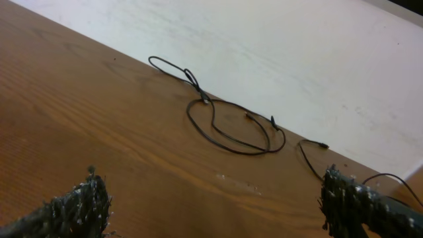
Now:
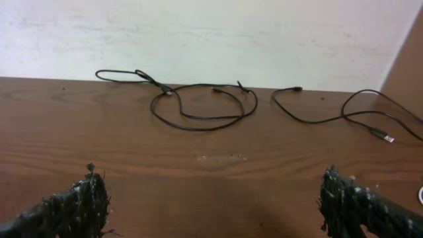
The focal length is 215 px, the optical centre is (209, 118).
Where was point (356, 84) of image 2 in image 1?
[382, 165]
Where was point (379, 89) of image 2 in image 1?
[404, 179]
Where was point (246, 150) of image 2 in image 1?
[263, 186]
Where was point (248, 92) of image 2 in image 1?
[278, 131]
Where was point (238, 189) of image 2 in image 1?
[247, 221]
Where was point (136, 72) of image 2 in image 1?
[185, 70]
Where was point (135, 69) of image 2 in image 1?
[185, 68]
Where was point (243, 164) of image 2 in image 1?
[257, 198]
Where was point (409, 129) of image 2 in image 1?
out of view
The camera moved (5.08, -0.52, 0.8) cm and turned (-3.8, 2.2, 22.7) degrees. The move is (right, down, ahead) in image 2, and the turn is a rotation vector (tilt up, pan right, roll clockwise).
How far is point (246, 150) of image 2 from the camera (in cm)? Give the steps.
Match in image 1: (263, 186)
Lens distortion: small
Without the rotation = (263, 186) rotated by (3.8, -2.2, -22.7) degrees = (272, 147)
Disparity in x = 272 − 246 = 26 px
Pixels from centre = 272 − 209 = 63 px
Depth = (focal length × move right − pixels from centre × move ahead) ÷ disparity = (215 × 5.08 − 63 × 0.8) ÷ 26 = (1092.2 − 50.4) ÷ 26 = 1041.8 ÷ 26 = 40.1 cm
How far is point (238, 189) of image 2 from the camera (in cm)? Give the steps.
Match in image 1: (247, 221)
Lens distortion: small
Without the rotation = (247, 221) rotated by (3.8, -2.2, -22.7) degrees = (271, 183)
Disparity in x = 271 − 238 = 33 px
Pixels from centre = 271 − 209 = 62 px
Depth = (focal length × move right − pixels from centre × move ahead) ÷ disparity = (215 × 5.08 − 62 × 0.8) ÷ 33 = (1092.2 − 49.6) ÷ 33 = 1042.6 ÷ 33 = 31.6 cm
